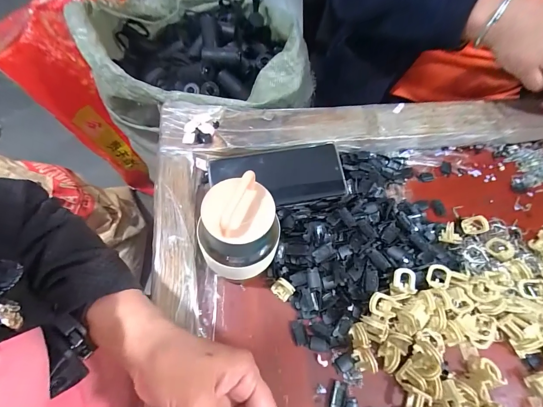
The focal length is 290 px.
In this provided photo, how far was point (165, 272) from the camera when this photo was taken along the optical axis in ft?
0.977

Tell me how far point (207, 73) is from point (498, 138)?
1.512 feet

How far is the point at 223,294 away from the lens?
0.306 metres

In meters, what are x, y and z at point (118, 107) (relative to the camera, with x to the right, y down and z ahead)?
(-0.265, -0.166, 0.496)

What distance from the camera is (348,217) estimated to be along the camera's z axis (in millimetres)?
320

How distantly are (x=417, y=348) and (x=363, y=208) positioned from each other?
15.0 cm

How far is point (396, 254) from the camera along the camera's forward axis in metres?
0.312

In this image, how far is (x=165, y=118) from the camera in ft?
1.290

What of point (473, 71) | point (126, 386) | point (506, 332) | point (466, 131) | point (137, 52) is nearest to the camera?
point (126, 386)

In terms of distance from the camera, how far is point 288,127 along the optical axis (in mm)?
381

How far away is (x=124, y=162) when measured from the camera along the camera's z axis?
908mm

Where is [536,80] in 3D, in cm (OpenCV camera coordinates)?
(30.5, -14.2, 32.9)

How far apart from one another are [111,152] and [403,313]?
2.840ft

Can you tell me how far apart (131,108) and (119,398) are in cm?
42.7

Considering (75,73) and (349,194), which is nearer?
(349,194)

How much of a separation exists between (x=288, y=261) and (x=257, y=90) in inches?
11.17

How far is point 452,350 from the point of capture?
0.978ft

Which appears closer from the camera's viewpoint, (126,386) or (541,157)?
(126,386)

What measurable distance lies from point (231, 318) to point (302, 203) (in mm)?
150

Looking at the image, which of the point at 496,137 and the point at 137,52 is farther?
the point at 137,52

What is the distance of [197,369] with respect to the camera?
0.600 ft

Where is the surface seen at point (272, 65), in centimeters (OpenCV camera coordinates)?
(0.2, -22.2, 45.8)

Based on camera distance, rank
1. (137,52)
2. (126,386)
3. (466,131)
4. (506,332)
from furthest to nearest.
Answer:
(137,52) > (466,131) > (506,332) > (126,386)
